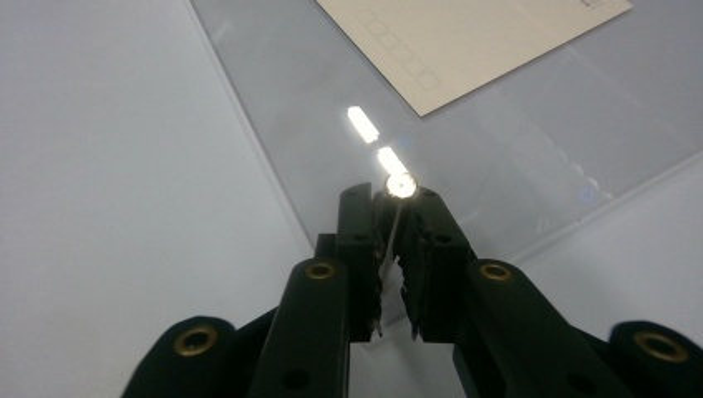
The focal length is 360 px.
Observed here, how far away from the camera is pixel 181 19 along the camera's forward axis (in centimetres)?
19.0

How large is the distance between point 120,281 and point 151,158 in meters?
0.05

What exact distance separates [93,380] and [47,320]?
2.9cm

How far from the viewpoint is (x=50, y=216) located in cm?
14.2

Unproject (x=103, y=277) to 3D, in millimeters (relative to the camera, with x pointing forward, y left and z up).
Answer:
(131, 91, -29)

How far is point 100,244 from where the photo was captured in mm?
136

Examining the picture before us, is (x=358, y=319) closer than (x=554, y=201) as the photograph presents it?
Yes

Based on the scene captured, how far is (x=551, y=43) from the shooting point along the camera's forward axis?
177 mm

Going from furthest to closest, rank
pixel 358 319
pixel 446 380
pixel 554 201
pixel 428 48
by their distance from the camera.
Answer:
1. pixel 428 48
2. pixel 554 201
3. pixel 446 380
4. pixel 358 319

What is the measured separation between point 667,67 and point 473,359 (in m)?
0.18

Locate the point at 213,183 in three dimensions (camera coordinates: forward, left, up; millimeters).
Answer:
(145, 56, 6)

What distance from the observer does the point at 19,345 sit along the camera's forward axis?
0.12 metres

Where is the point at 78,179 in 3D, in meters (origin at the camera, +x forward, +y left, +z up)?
(0.149, 0.113, 0.008)

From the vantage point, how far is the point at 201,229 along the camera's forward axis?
0.14m

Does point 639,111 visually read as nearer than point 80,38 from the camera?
Yes

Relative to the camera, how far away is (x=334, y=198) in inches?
5.75

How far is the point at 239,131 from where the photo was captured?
0.16m

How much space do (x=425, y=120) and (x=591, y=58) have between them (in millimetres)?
89

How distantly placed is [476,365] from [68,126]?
18.9 centimetres

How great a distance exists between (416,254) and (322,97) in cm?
10.9

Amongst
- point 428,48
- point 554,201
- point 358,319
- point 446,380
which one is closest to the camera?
point 358,319

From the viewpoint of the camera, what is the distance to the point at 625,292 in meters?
0.12

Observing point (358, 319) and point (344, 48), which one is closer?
point (358, 319)
